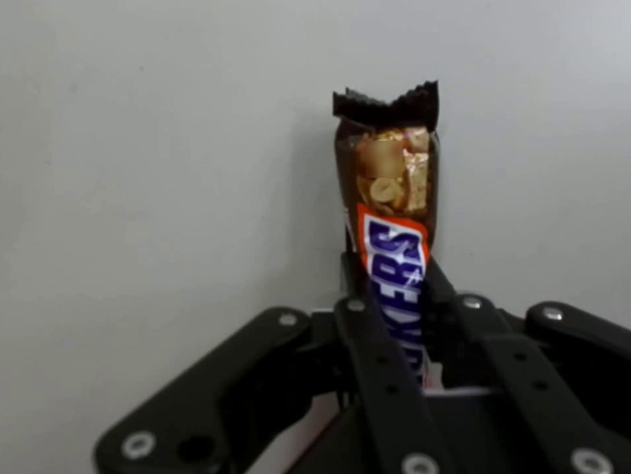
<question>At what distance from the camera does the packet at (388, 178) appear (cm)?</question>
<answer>14.2</answer>
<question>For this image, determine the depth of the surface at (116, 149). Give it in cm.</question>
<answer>15.7</answer>
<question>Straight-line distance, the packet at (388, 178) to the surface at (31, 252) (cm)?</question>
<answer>12.3</answer>
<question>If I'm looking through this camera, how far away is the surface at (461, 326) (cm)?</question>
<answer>11.7</answer>
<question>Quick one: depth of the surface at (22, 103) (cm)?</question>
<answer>15.2</answer>
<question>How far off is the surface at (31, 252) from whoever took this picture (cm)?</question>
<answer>16.2</answer>
